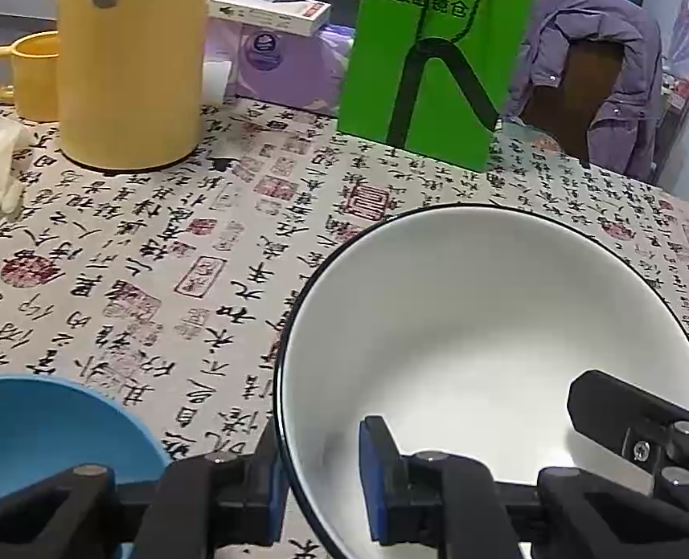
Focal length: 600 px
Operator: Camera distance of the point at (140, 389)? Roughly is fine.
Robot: 336 mm.
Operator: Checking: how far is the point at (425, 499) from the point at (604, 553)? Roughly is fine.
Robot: 39 mm.
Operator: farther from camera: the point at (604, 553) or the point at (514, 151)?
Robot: The point at (514, 151).
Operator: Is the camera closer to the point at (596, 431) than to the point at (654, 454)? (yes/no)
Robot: No.
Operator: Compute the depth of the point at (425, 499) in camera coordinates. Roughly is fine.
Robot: 99 mm.
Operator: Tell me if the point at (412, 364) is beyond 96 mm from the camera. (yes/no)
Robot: Yes.
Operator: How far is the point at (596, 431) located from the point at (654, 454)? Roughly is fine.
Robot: 26 mm.
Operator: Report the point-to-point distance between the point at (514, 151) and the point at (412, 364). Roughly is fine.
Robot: 609 mm.
